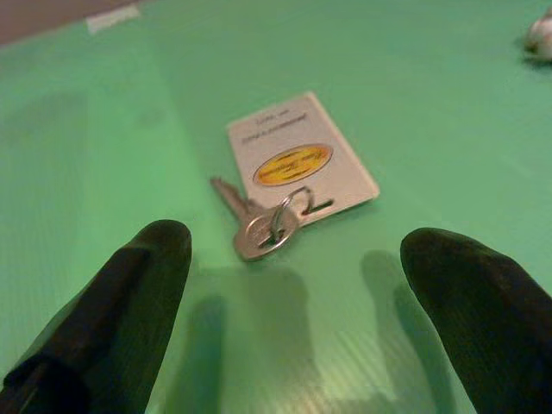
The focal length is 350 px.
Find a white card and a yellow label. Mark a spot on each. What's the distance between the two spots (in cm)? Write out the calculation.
White card: pixel (290, 147), depth ≈ 18.0 cm
Yellow label: pixel (302, 161), depth ≈ 17.0 cm
Gap in the image plane ≈ 1.0 cm
Depth gap = 18.0 − 17.0 = 1.0 cm
Total distance = √(gap in the image plane² + depth gap²) = √(1.0² + 1.0²) = 1.4 cm
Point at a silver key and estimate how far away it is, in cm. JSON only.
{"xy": [255, 241], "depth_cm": 14.3}
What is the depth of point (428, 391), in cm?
11.4
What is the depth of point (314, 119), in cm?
19.1
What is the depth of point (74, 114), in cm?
25.0
